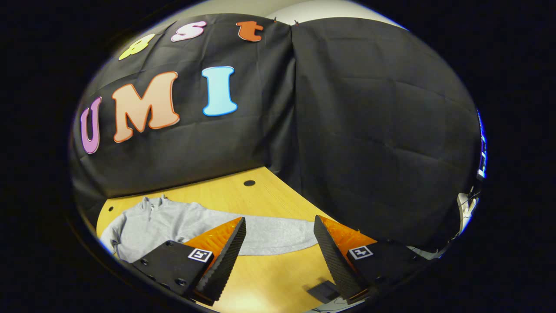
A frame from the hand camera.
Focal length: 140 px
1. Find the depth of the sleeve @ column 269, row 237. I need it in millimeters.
319 mm
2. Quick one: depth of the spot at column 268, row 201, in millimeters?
479 mm
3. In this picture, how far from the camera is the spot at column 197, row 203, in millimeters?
432 mm
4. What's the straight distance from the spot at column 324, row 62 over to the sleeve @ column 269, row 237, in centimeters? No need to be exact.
95 cm
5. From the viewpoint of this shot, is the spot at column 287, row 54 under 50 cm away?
No
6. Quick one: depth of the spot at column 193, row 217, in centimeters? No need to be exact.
36 cm
